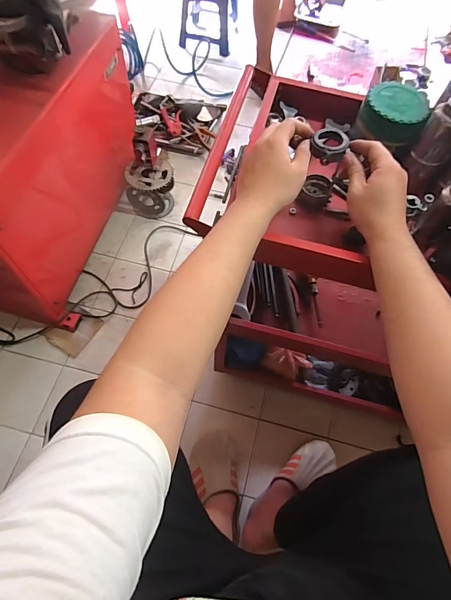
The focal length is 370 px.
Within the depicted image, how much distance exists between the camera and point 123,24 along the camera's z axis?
1883 mm

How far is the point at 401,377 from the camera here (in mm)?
393

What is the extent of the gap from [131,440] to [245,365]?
747 mm

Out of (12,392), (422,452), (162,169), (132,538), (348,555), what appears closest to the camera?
(132,538)

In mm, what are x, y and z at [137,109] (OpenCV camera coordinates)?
(-391, -841, 1649)

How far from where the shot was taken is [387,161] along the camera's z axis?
467 millimetres

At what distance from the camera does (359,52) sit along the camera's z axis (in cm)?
172.2

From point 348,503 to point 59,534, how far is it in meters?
0.587

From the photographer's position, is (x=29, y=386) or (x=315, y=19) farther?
(x=315, y=19)

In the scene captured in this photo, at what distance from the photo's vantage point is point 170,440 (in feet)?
1.085

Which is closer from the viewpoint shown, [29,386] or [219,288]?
[219,288]

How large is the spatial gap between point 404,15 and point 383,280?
6.944ft

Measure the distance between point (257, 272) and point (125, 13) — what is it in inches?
71.41

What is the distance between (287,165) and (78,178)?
1111mm

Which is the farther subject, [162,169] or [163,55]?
[163,55]

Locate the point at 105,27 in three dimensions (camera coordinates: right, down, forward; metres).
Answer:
(-0.359, -0.820, 1.122)

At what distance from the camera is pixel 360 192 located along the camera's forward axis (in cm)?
47.7

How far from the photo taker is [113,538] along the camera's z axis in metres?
0.235

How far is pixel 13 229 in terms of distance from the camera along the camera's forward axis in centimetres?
127.5

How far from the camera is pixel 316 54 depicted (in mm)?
1673

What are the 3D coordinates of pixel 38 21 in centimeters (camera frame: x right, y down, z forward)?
(-37.2, -55.5, 74.3)

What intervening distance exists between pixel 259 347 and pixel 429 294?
61.6 cm

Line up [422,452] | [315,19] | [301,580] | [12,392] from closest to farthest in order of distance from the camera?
1. [422,452]
2. [301,580]
3. [12,392]
4. [315,19]
